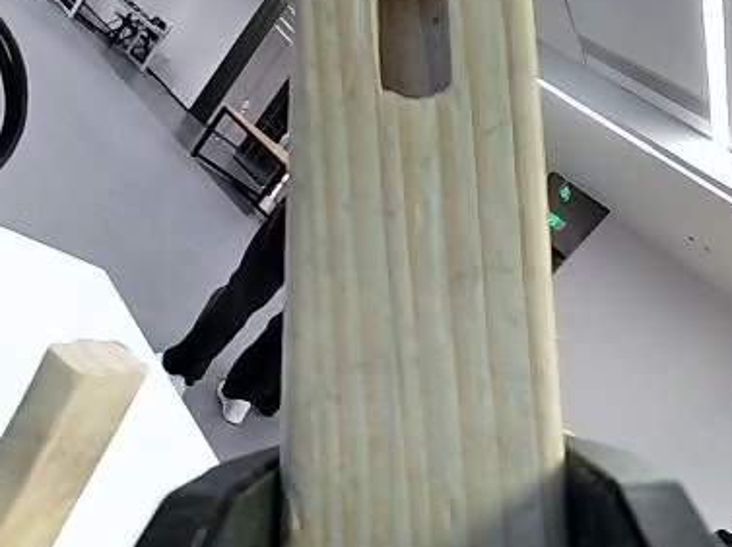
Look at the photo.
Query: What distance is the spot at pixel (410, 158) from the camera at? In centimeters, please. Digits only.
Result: 9.3
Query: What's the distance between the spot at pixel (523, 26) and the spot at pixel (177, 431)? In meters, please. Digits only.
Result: 0.591
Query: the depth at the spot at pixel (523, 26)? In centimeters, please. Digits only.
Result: 9.7
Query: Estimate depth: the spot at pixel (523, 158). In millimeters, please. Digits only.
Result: 90
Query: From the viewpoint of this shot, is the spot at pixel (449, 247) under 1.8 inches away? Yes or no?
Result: No.
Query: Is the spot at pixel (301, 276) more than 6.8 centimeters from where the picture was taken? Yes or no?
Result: Yes.
